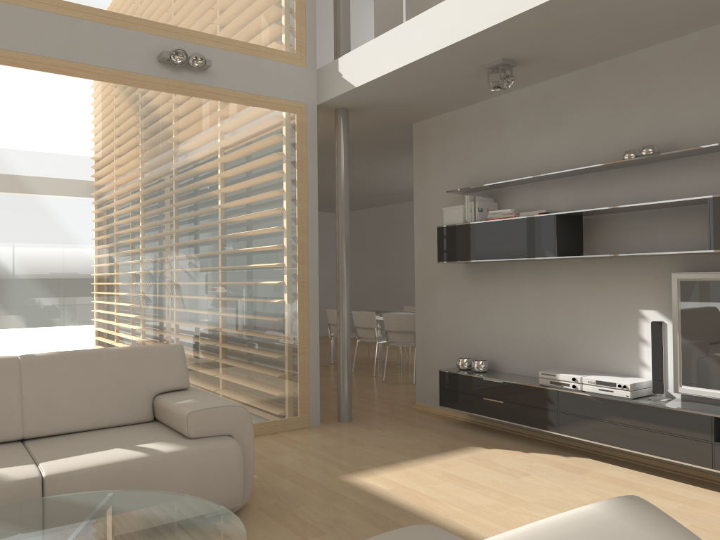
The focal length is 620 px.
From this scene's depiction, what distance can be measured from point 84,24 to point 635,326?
4.21 meters

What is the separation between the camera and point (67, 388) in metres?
3.31

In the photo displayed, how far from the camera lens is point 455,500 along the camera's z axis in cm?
342

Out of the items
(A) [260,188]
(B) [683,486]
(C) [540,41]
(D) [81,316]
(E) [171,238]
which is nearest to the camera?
(B) [683,486]

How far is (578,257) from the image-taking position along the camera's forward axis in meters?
4.13

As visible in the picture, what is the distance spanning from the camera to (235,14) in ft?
16.0

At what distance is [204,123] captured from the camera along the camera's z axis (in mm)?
4700

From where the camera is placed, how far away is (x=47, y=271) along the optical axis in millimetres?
4065

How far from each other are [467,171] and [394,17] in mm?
1943

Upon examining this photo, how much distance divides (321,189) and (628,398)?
7.05 m

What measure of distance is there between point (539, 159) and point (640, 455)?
7.25 feet

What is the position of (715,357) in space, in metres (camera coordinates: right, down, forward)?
(2.05, 0.51, 3.60)

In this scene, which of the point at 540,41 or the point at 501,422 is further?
the point at 501,422

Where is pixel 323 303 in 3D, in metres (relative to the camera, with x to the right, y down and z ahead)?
(-0.79, 0.73, 13.56)

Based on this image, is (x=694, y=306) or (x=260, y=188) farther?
(x=260, y=188)

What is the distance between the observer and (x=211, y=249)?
4.72 meters

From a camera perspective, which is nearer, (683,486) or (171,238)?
(683,486)

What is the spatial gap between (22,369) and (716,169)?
13.2 feet

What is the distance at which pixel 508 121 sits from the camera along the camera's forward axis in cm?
499

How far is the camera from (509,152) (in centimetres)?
498

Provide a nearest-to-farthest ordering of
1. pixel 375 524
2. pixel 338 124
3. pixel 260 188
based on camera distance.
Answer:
1. pixel 375 524
2. pixel 260 188
3. pixel 338 124

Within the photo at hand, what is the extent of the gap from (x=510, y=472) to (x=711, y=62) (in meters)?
2.76

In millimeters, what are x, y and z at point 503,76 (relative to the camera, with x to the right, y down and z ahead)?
(974, -1313, 4226)
